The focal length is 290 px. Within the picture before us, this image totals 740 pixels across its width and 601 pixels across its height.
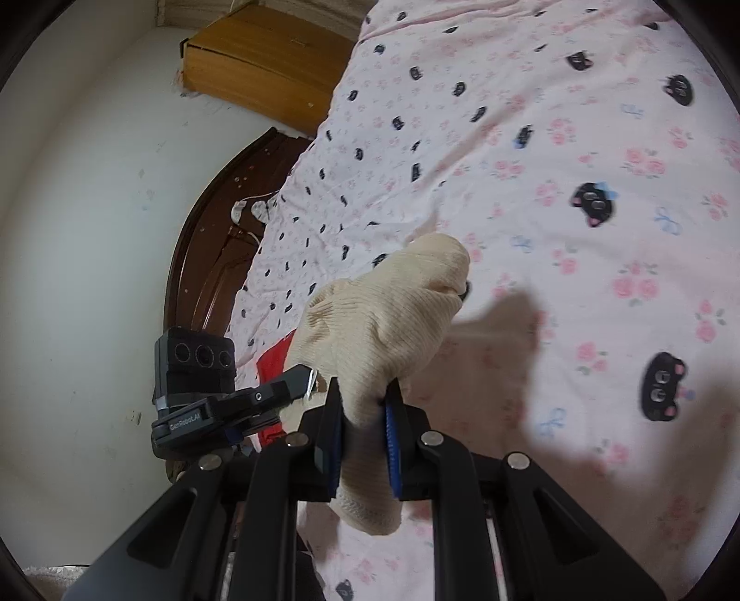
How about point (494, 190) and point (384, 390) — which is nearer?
point (384, 390)

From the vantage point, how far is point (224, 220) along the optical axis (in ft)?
4.506

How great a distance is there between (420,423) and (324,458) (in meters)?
0.033

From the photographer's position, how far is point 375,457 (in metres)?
0.095

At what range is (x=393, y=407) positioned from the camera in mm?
92

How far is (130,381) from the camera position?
1157 mm

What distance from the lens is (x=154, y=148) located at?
1.181 m

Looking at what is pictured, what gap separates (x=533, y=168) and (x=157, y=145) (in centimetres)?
195.1

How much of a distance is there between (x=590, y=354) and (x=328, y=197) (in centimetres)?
79.1

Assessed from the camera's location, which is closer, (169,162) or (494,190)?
(494,190)

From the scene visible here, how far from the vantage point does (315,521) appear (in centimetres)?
26.7

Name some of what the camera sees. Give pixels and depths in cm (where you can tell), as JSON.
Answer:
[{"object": "dark wooden headboard", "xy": [213, 249], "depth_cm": 134.9}, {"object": "wooden cabinet", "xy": [263, 74]}]

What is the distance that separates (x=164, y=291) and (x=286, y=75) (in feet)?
4.437

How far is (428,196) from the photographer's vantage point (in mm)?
327

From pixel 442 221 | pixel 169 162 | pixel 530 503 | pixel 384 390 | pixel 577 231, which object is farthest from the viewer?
pixel 169 162

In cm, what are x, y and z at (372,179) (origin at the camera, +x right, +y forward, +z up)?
(2.2, 59.6, 29.7)

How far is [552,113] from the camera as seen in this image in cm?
16.1

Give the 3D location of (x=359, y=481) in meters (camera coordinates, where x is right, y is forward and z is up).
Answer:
(-0.001, 0.094, -0.064)
